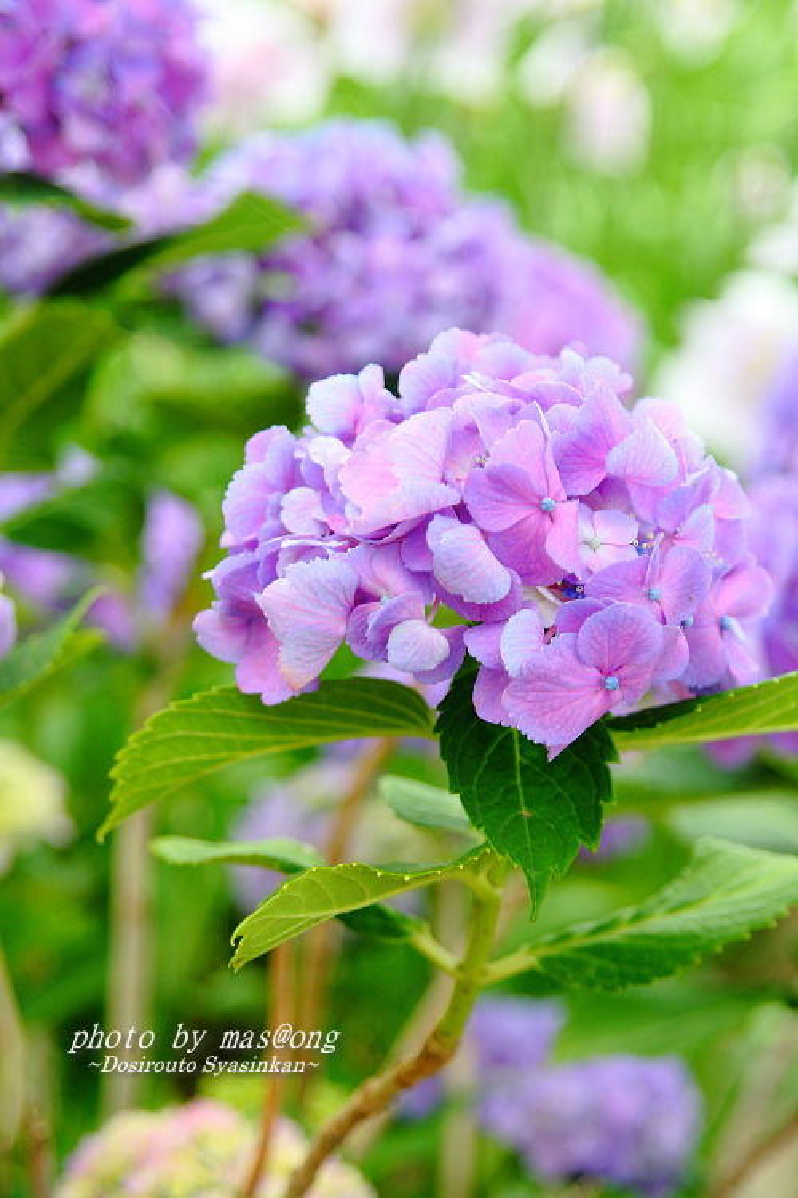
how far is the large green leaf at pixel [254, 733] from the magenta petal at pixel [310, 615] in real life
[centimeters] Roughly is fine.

5 cm

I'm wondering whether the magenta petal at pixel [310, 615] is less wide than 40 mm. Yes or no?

yes

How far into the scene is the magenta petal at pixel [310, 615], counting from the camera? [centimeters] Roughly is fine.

49 cm

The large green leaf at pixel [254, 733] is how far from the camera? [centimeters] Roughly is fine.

52 cm

